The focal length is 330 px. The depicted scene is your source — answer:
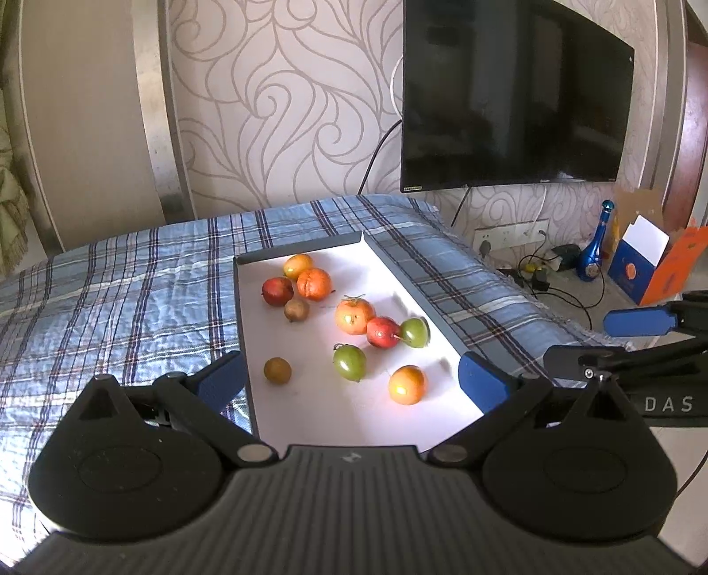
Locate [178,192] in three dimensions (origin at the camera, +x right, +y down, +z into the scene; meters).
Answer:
(-0.337, -0.165, 0.561)

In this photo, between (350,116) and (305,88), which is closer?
(305,88)

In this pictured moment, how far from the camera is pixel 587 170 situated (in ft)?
2.772

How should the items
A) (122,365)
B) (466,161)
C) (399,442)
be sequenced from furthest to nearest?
1. (466,161)
2. (122,365)
3. (399,442)

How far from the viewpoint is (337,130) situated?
655 millimetres

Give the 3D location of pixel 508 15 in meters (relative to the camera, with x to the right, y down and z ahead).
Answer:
(0.348, -0.590, 0.502)

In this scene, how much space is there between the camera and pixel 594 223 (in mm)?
1122

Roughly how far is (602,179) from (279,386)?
1217 mm

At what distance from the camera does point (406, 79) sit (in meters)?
0.551

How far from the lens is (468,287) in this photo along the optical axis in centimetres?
39.4

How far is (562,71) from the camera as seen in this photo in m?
0.619

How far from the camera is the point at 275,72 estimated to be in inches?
21.52

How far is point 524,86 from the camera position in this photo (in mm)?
622

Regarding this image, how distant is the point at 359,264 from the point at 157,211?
444mm

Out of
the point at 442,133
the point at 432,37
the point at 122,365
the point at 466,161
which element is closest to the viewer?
the point at 122,365

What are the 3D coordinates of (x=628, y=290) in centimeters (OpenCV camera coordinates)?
(102.4, 4.5, 91.7)

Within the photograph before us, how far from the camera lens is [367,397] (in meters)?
0.259

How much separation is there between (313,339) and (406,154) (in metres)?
0.477

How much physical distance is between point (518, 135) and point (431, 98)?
276mm

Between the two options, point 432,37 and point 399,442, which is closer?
point 399,442

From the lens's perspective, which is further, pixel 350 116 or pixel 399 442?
pixel 350 116

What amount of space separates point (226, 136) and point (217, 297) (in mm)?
381

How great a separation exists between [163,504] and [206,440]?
2.3 cm
